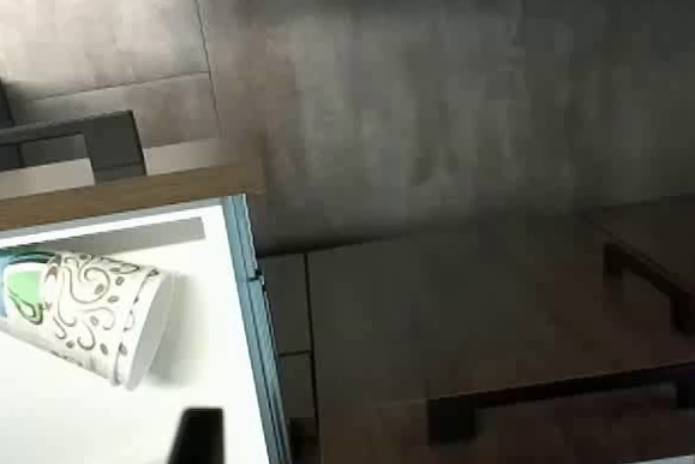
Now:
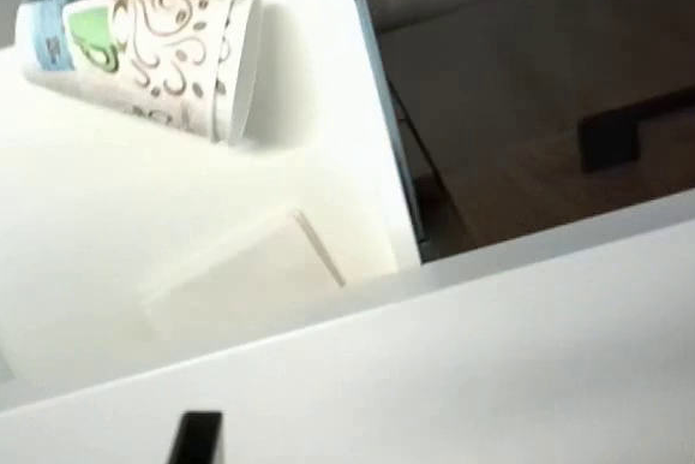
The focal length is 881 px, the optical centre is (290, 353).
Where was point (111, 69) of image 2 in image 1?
[36, 321]
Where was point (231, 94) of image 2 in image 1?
[131, 355]
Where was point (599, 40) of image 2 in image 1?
[486, 305]
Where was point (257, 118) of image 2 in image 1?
[162, 362]
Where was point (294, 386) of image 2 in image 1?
out of view
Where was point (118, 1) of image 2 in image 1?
[50, 268]
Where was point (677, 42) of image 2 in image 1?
[543, 323]
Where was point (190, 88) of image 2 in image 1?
[98, 346]
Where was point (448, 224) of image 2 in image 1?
out of view
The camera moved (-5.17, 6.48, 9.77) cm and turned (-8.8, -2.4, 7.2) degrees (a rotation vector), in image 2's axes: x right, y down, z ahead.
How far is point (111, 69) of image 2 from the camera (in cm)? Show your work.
In image 1: (36, 321)
Lens distortion: small
Without the rotation = (36, 321) rotated by (8.8, 2.4, -7.2) degrees = (62, 215)
Parallax in y = 215 - 69 = 146 px
Pixels from centre = 215 - 353 = -138 px
Depth = (focal length × move down - pixels from centre × move ahead) / parallax = (881 × 6.48 - (-138) × 9.77) / 146 = (5708.88 - (-1348.26)) / 146 = 7057.14 / 146 = 48.3 cm
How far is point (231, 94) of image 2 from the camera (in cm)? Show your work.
In image 1: (131, 355)
Lens distortion: small
Without the rotation = (131, 355) rotated by (8.8, 2.4, -7.2) degrees = (160, 237)
Parallax in y = 237 - 94 = 143 px
Pixels from centre = 237 - 353 = -116 px
Depth = (focal length × move down - pixels from centre × move ahead) / parallax = (881 × 6.48 - (-116) × 9.77) / 143 = (5708.88 - (-1133.32)) / 143 = 6842.2 / 143 = 47.8 cm
